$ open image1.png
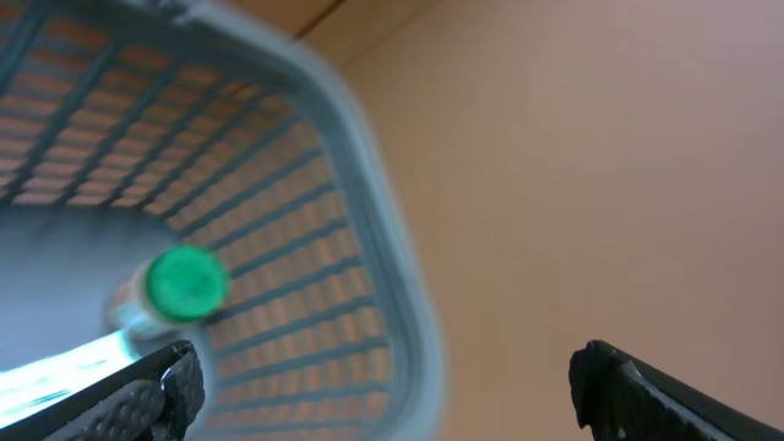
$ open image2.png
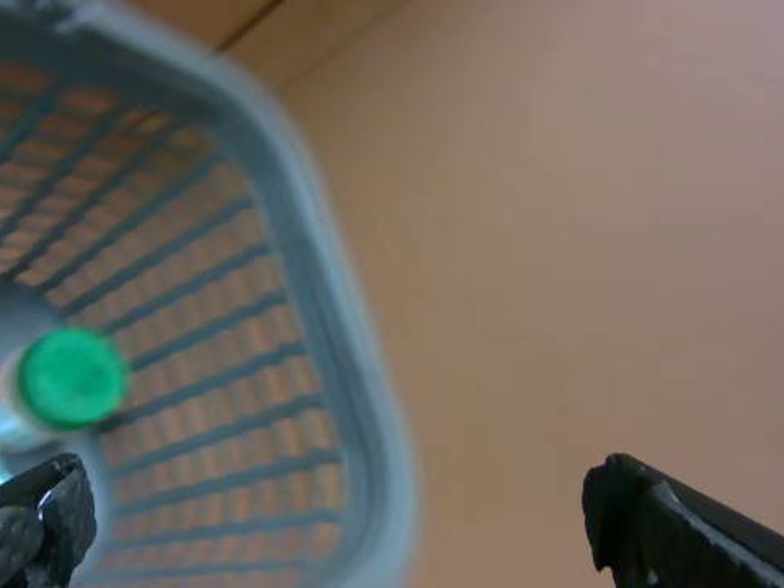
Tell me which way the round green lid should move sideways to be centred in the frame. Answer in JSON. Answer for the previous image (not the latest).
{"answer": "right"}
